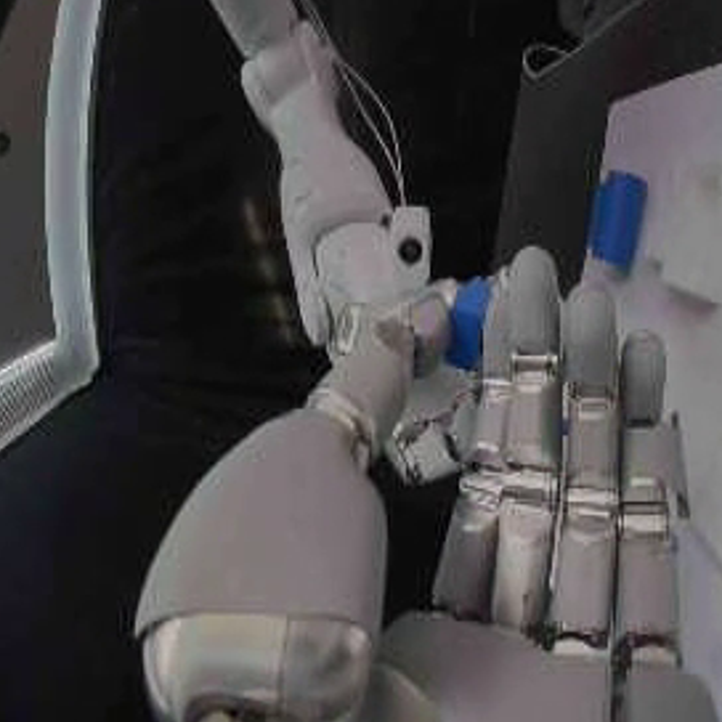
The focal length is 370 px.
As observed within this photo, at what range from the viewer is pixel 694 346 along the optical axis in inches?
5.79

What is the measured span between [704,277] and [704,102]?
10.1 centimetres

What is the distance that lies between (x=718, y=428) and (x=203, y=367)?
1.76 m

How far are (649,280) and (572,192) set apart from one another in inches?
7.06

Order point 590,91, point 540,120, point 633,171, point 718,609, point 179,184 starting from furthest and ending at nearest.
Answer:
1. point 179,184
2. point 540,120
3. point 590,91
4. point 633,171
5. point 718,609

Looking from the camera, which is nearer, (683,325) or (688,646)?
(688,646)

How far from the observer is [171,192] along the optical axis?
4.297ft

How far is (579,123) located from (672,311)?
24.9 cm

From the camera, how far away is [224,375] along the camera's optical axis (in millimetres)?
1596

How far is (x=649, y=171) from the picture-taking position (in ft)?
0.64

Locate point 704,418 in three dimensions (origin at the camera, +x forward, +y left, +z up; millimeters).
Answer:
(133, -183, -20)

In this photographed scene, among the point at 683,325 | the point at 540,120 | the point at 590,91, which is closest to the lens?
the point at 683,325

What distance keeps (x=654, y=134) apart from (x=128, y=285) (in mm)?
1947

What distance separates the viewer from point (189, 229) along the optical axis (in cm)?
135.3

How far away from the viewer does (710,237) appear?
0.12 m

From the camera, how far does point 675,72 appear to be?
0.527 feet

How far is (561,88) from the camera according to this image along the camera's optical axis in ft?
1.23

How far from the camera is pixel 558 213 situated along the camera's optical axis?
369 millimetres

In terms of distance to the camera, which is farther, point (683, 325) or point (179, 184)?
point (179, 184)

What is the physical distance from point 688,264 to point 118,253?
6.497 feet

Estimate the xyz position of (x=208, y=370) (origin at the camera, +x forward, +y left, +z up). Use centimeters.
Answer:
(161.8, 71.5, -2.3)

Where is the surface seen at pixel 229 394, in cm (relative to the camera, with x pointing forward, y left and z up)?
(160.2, 60.5, -11.1)
